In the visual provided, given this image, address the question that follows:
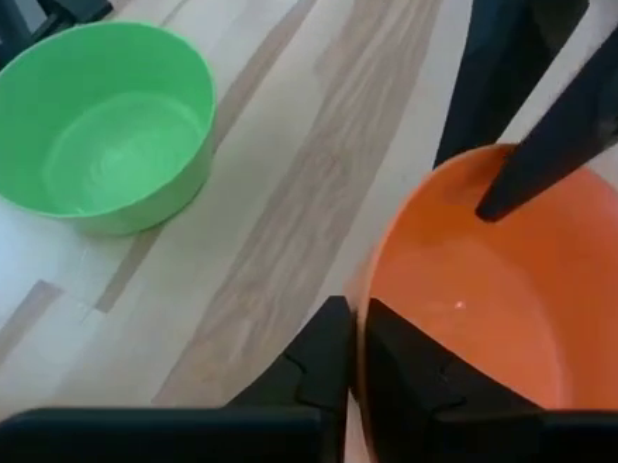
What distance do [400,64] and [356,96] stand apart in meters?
0.038

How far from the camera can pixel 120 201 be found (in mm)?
251

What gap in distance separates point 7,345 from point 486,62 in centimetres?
23.9

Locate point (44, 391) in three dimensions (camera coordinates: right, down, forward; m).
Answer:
(-0.123, 0.074, 0.211)

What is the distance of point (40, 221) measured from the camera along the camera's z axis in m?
0.249

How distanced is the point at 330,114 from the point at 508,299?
16.4 centimetres

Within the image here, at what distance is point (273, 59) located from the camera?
0.292 meters

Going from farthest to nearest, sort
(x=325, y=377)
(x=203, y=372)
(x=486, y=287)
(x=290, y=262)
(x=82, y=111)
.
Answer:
1. (x=82, y=111)
2. (x=290, y=262)
3. (x=203, y=372)
4. (x=486, y=287)
5. (x=325, y=377)

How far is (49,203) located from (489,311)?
0.223 m

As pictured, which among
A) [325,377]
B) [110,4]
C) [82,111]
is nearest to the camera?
[325,377]

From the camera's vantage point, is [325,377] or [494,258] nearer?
[325,377]

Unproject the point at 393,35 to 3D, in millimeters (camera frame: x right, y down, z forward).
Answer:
(55, -127, 298)

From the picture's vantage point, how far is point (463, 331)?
138 millimetres

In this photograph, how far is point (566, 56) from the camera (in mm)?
285

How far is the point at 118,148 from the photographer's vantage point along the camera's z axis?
0.266m

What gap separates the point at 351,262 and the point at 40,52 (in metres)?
0.194

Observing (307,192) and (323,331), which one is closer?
(323,331)

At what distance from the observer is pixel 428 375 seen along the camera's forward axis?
0.068m

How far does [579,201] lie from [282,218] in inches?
5.65

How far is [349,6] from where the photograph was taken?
31.1 cm

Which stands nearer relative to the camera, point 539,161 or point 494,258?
point 539,161

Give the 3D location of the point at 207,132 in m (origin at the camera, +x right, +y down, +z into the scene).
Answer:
(-0.047, -0.046, 0.213)

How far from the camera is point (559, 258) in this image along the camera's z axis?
0.145 meters
